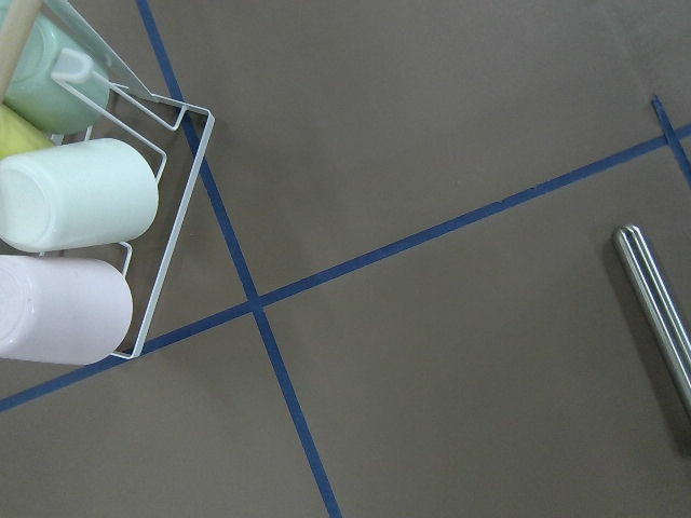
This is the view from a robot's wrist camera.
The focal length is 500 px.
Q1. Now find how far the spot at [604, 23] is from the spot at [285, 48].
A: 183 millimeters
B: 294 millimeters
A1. B: 294 millimeters

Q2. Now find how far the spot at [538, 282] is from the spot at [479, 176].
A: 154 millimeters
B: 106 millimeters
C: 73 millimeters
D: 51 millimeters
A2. B: 106 millimeters

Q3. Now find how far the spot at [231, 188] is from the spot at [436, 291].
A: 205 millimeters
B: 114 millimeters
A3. A: 205 millimeters

